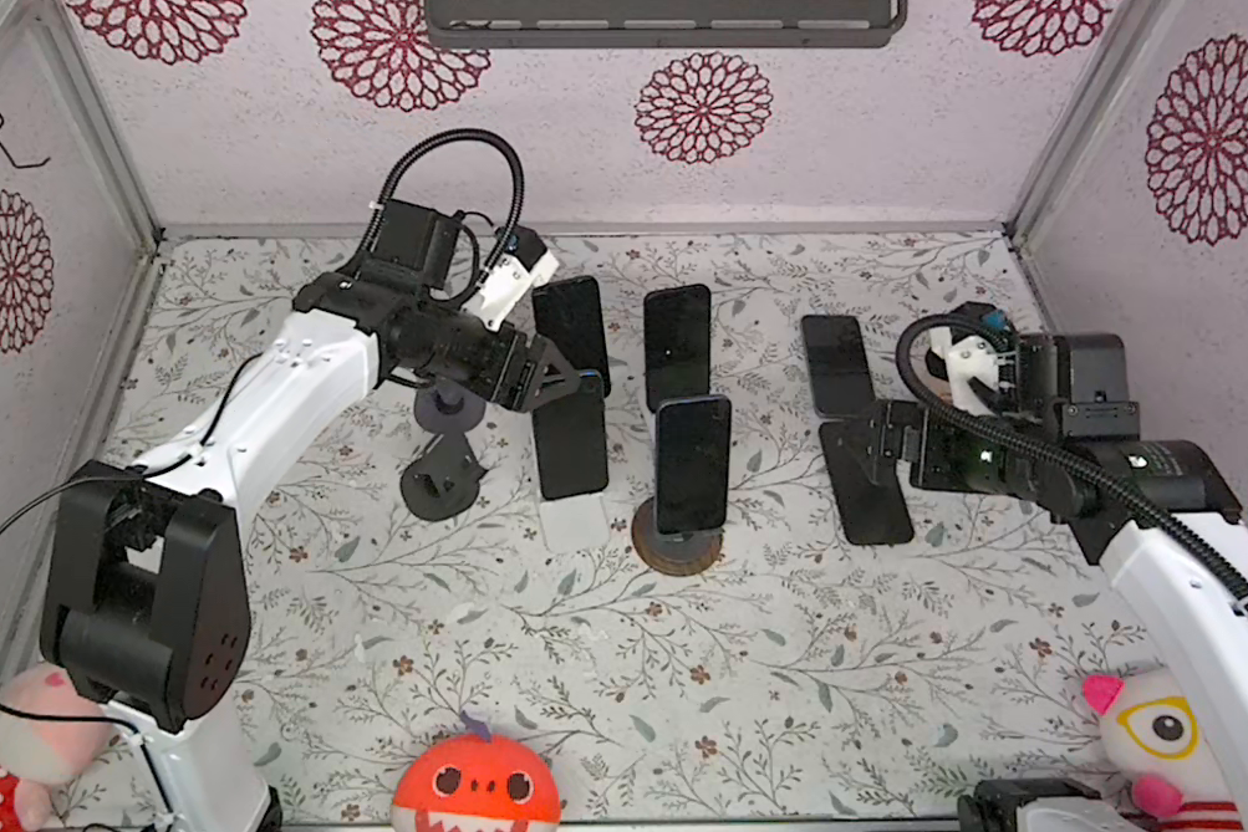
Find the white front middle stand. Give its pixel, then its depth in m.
(576, 525), 0.958 m
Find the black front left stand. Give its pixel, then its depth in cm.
(447, 476), 94.6 cm
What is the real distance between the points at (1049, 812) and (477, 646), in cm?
48.3
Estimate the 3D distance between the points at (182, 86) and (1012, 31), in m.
0.973
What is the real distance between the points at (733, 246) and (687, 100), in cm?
21.1
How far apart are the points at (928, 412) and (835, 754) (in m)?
0.343
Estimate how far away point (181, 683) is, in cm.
47.9
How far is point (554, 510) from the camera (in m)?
0.952
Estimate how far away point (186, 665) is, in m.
0.476
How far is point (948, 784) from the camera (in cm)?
81.1
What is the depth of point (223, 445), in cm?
52.1
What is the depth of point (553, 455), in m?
0.912
